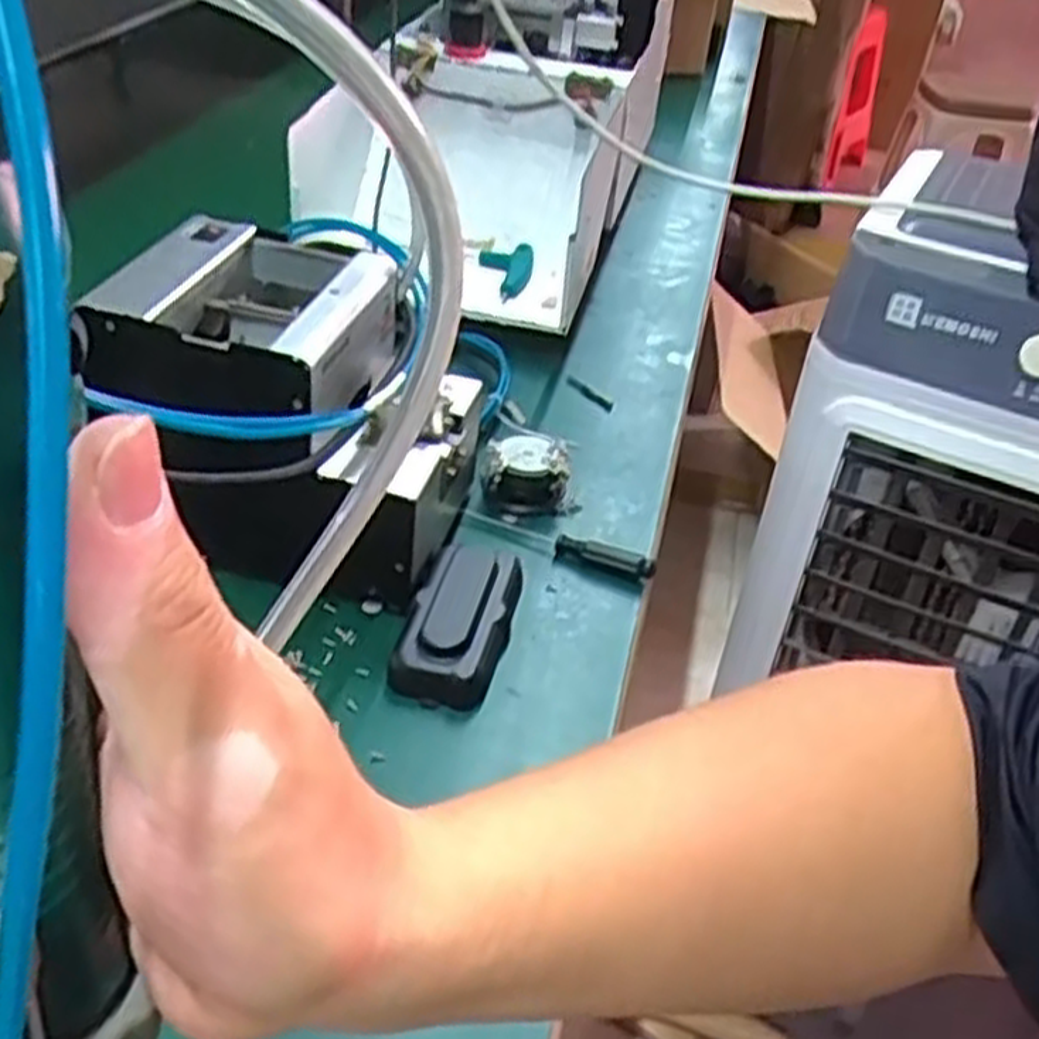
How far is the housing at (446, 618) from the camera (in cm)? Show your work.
Edge pixels: (494, 549), (426, 705)
Real span ≈ 8.9 cm
Span in the image = √((494 - 426)² + (705 - 549)²) = 170 px
Focal length ≈ 1070 px
Depth = focal length · real span / span in the image = 1070 · 8.9 / 170 = 56.0 cm
